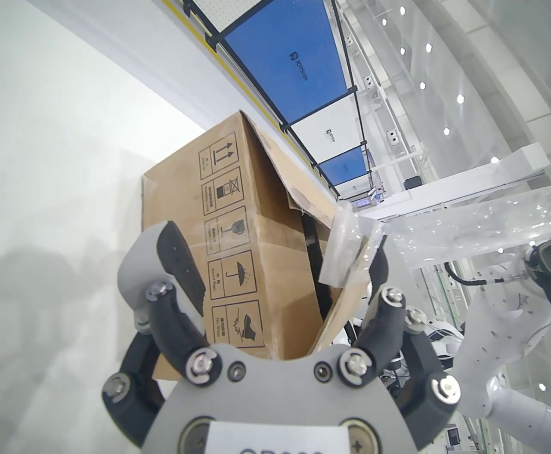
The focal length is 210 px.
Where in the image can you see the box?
(224,224)

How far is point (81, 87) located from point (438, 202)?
8.404 metres

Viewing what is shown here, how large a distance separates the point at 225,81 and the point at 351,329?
270.2cm

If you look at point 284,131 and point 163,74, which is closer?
point 163,74

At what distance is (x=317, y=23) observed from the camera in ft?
6.232

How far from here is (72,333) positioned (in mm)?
162

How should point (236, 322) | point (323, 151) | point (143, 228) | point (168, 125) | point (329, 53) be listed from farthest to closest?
point (323, 151), point (329, 53), point (168, 125), point (143, 228), point (236, 322)

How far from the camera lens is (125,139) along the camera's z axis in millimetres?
254

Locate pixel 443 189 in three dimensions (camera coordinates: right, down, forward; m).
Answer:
(5.324, -1.243, 6.548)

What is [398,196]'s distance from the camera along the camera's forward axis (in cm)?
708.3

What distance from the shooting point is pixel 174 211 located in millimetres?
213

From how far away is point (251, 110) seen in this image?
7.748 feet

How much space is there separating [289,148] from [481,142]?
6.820 m

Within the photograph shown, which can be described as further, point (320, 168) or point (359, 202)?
point (359, 202)

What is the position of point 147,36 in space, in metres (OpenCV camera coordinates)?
(-0.839, -1.196, 1.187)

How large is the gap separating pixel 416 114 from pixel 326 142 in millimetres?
5349

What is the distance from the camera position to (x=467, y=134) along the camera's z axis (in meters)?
6.168

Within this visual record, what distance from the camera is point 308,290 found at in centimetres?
19.7
